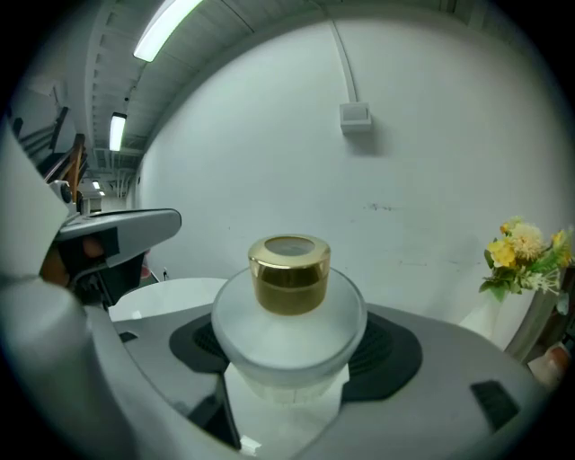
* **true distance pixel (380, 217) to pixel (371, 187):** 0.09 m.
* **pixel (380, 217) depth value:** 0.32 m.
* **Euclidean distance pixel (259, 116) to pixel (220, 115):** 0.31 m.
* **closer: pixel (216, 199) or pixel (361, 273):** Pixel (361, 273).
